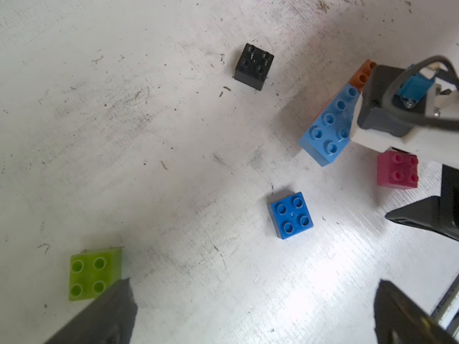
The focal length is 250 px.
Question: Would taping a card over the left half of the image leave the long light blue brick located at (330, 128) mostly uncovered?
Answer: yes

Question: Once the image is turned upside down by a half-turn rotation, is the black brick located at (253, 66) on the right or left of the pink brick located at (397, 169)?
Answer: right

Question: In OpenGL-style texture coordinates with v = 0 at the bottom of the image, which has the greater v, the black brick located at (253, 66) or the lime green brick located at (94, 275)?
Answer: the black brick

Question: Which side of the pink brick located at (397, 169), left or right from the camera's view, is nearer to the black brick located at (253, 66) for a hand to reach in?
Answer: left

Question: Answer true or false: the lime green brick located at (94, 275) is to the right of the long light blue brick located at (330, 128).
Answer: false

